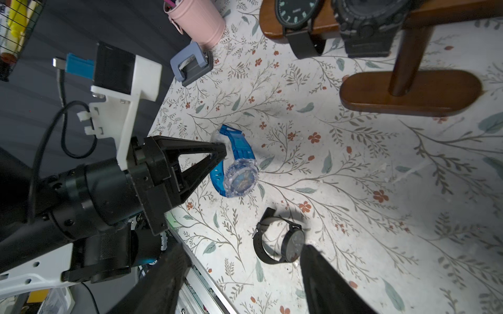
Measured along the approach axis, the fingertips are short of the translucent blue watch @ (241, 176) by 2.9 inches.
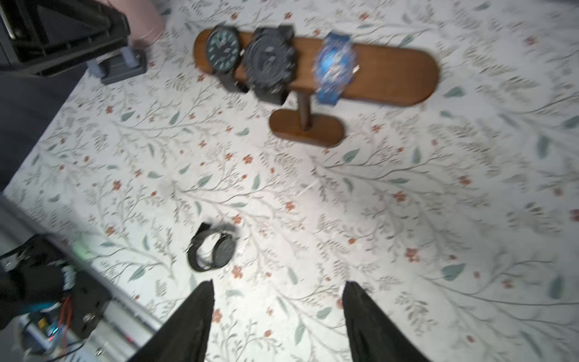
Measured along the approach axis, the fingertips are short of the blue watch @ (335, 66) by 5.6 inches.
